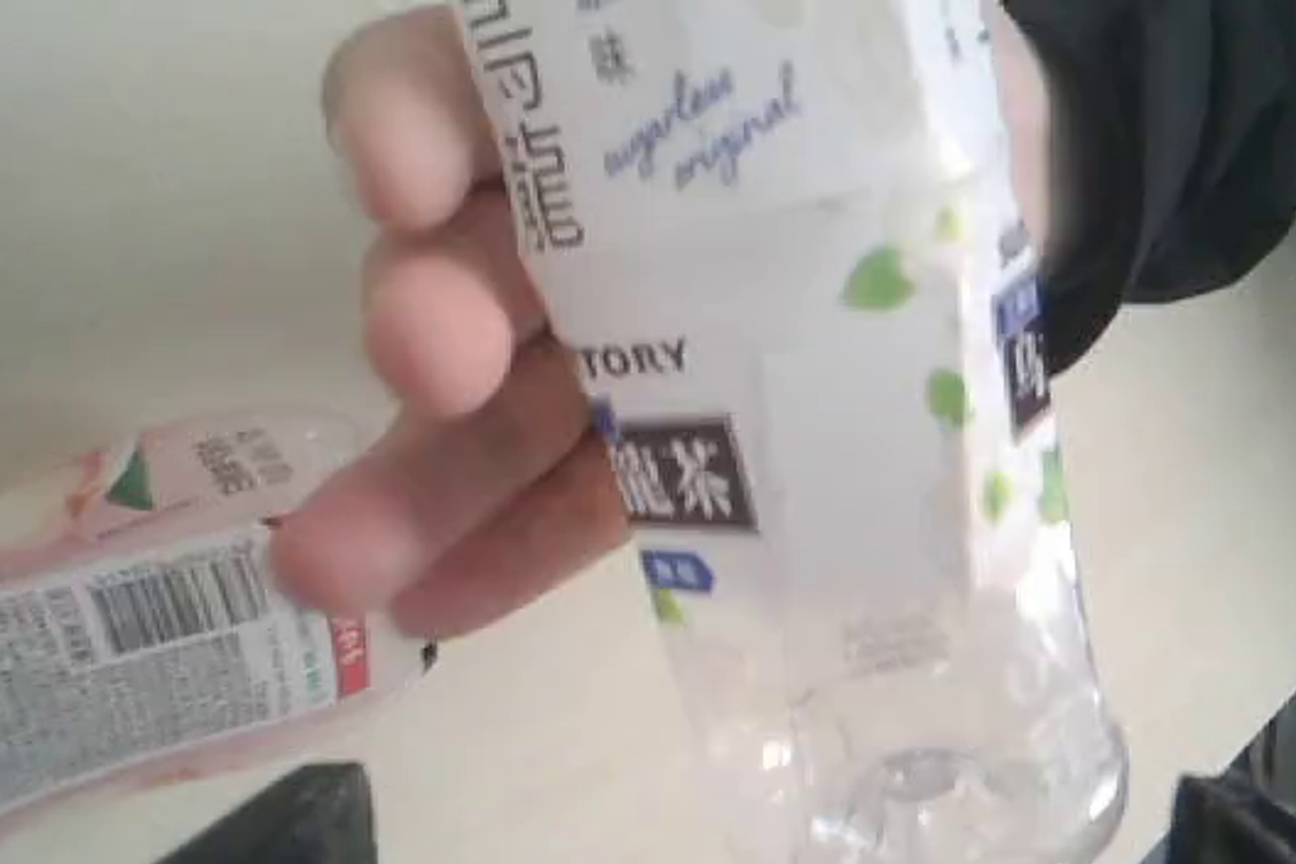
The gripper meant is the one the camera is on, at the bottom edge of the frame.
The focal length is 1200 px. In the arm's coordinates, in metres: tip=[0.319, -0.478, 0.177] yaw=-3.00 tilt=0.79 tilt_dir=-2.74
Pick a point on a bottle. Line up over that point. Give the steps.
Bottle: pixel (153, 656)
Spot straight below the gripper: (279, 630)
Gap right in the picture ~ -0.019 m
Gap up in the picture ~ -0.002 m
Picture right, in the arm's axes = (cos(yaw), sin(yaw)) = (cos(-3.00), sin(-3.00)) = (-0.990, -0.141)
Picture up, in the arm's axes = (-sin(yaw), cos(yaw)) = (0.141, -0.990)
Move = gap right * picture right + gap up * picture up = -0.019 * (-0.990, -0.141) + (-0.002) * (0.141, -0.990) = (0.019, 0.005) m
New position = tip + move = (0.319, -0.478) + (0.019, 0.005) = (0.338, -0.473) m
Length of the move = sqrt(0.019**2 + 0.005**2) = 0.01965 m
Lined up to begin with (within 0.02 m)? 0.01965 < 0.02, so yes
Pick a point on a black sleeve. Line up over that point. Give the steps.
Black sleeve: pixel (1238, 84)
Spot straight below the gripper: (279, 630)
Gap right in the picture ~ 0.232 m
Gap up in the picture ~ 0.112 m
Picture right, in the arm's axes = (cos(yaw), sin(yaw)) = (cos(-3.00), sin(-3.00)) = (-0.990, -0.141)
Picture up, in the arm's axes = (-sin(yaw), cos(yaw)) = (0.141, -0.990)
Move = gap right * picture right + gap up * picture up = 0.232 * (-0.990, -0.141) + 0.112 * (0.141, -0.990) = (-0.214, -0.144) m
New position = tip + move = (0.319, -0.478) + (-0.214, -0.144) = (0.105, -0.622) m
Length of the move = sqrt((-0.214)**2 + (-0.144)**2) = 0.258 m
Lined up to begin with (within 0.02 m)? 0.258 >= 0.02, so no
